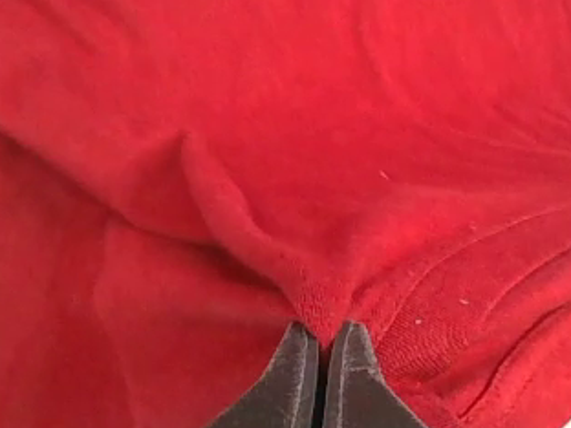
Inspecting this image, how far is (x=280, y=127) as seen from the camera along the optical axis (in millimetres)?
317

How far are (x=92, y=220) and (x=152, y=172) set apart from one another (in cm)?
2.9

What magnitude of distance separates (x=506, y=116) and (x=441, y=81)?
39mm

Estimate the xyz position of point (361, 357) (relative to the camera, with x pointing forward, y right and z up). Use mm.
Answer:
(121, 13, -25)

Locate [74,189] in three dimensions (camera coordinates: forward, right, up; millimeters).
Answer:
(280, -79, 9)

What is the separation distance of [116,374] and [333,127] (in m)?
0.14

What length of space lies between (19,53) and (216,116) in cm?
7.7

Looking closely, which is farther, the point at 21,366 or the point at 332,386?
the point at 21,366

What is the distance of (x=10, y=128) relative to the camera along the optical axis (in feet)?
0.87

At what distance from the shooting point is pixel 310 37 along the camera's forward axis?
327mm

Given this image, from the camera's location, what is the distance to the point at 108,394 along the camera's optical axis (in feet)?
0.87

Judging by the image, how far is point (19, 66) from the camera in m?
0.27

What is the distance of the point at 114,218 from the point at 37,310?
4.3cm

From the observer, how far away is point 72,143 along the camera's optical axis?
273mm

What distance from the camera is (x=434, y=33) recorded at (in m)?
0.35

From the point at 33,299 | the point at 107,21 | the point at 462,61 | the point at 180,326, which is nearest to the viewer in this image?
the point at 180,326

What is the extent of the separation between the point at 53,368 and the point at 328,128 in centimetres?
15.1

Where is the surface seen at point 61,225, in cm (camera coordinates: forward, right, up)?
(27.8, -8.3, -0.5)

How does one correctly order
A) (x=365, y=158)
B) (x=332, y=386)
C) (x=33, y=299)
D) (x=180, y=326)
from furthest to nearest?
1. (x=365, y=158)
2. (x=33, y=299)
3. (x=180, y=326)
4. (x=332, y=386)

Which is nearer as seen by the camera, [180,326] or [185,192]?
[180,326]

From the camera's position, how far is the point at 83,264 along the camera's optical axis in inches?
10.86

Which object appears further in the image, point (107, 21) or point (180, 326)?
point (107, 21)

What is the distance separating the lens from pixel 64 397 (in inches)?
10.42
